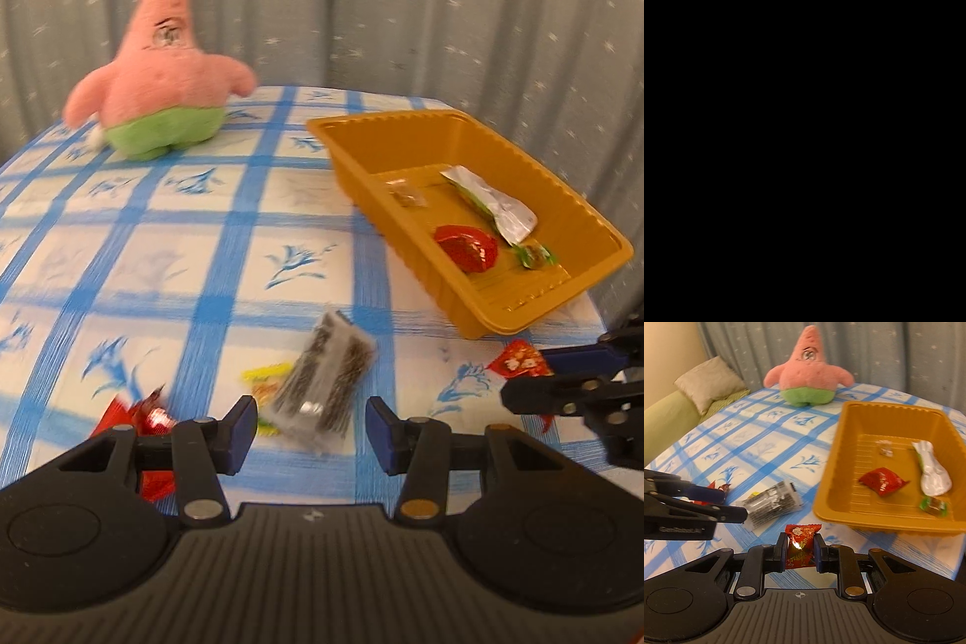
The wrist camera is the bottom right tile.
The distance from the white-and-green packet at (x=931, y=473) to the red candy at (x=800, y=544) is 23.3 cm.
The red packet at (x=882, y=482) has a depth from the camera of 22.9 cm.
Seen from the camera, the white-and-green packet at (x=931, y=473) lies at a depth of 23.7 cm.
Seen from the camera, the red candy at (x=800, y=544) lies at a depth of 13.1 cm.
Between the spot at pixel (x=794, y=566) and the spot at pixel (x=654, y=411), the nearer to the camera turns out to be the spot at pixel (x=794, y=566).
